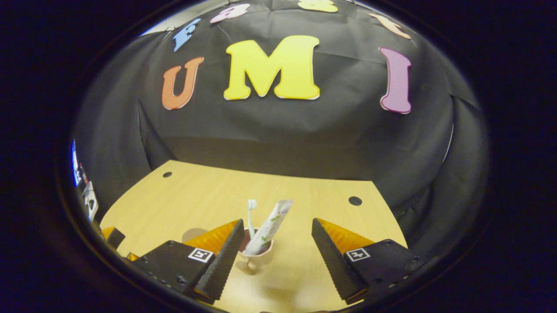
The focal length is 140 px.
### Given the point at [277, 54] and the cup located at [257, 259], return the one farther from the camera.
the point at [277, 54]

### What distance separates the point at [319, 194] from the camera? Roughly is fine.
approx. 49 cm

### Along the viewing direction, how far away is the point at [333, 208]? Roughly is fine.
approx. 41 cm

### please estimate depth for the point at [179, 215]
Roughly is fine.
approx. 33 cm

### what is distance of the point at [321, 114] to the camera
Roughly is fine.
approx. 43 cm

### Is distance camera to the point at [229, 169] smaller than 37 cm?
no

